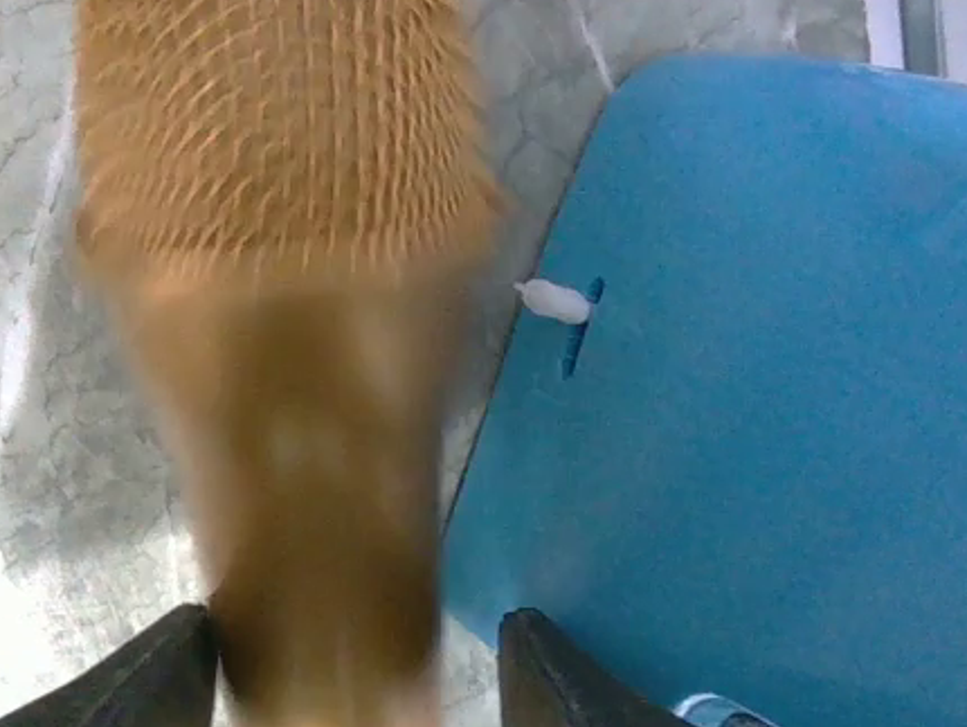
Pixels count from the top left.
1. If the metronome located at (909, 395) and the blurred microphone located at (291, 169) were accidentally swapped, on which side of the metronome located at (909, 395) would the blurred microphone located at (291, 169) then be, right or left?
Right
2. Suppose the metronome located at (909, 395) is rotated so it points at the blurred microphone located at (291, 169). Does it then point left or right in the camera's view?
Left
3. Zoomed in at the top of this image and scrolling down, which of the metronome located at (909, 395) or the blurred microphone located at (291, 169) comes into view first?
The blurred microphone
